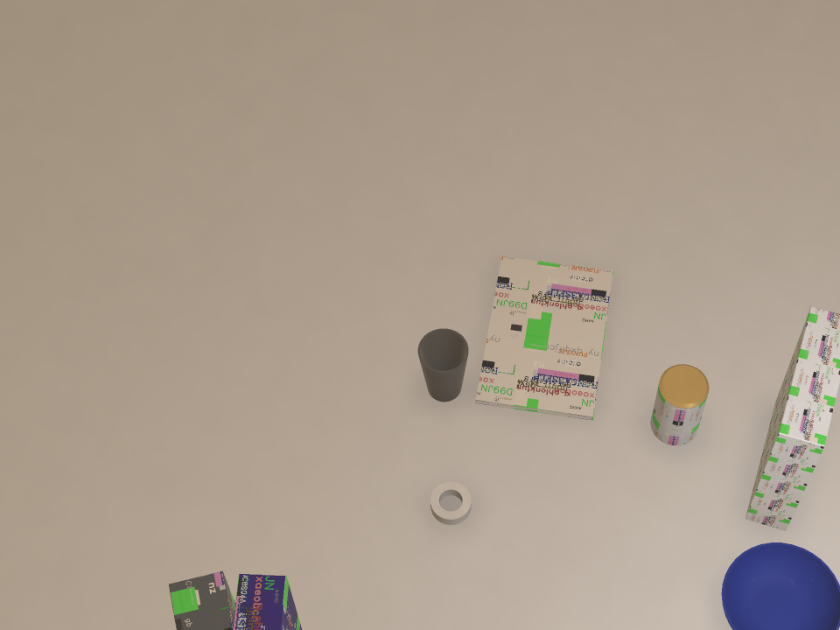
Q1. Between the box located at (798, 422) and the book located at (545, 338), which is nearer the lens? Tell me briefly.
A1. The box is closer to the camera.

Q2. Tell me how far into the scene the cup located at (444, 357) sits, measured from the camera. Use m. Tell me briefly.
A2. Depth: 2.16 m.

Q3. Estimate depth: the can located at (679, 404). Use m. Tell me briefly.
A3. Roughly 2.02 m from the viewpoint.

